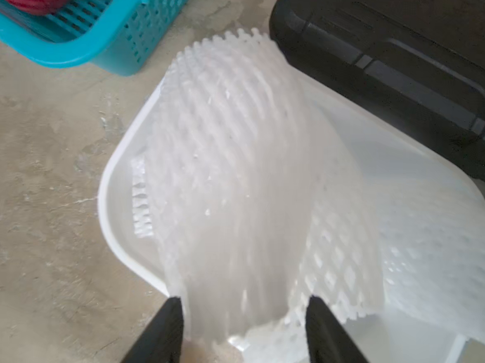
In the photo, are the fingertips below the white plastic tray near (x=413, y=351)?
No.

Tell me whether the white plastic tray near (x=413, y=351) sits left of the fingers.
No.

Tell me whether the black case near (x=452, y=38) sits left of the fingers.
No.

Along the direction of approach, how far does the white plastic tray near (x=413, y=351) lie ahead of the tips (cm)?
5 centimetres.

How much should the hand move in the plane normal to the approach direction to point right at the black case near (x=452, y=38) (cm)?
15 centimetres right / 7 centimetres up.

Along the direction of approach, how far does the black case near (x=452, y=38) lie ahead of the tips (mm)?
152 millimetres.

